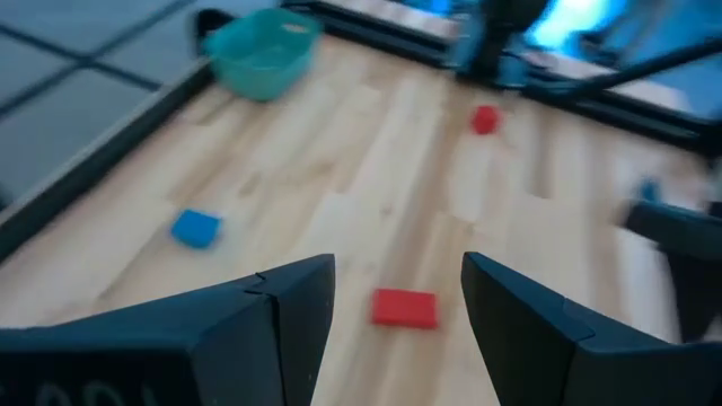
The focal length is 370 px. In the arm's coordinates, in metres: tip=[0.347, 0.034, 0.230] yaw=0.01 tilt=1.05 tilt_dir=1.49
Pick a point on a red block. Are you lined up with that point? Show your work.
Red block: pixel (403, 307)
Spot straight below the gripper: below the picture
Gap right in the picture ≈ 0.058 m
Gap up in the picture ≈ 0.092 m
Picture right, in the arm's axes = (cos(yaw), sin(yaw)) = (cos(0.01), sin(0.01)) = (1.000, 0.010)
Picture up, in the arm's axes = (-sin(yaw), cos(yaw)) = (-0.010, 1.000)
Move = gap right × picture right + gap up × picture up = 0.058 × (1.000, 0.010) + 0.092 × (-0.010, 1.000) = (0.057, 0.093) m
New position = tip + move = (0.347, 0.034) + (0.057, 0.093) = (0.404, 0.127) m
Distance to move = √(0.057² + 0.093²) = 0.109 m
Lined up (within 0.02 m)? 0.109 ≥ 0.02, so no
